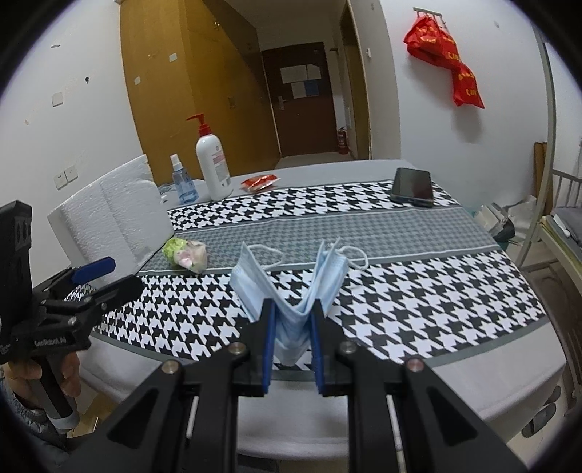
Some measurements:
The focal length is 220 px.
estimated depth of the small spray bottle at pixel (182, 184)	0.482 metres
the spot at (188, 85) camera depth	1.082 metres
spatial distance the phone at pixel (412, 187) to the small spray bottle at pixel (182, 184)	0.504 metres
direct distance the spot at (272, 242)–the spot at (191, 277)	0.117 metres
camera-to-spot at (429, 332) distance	0.152 metres
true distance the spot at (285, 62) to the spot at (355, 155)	2.055 metres
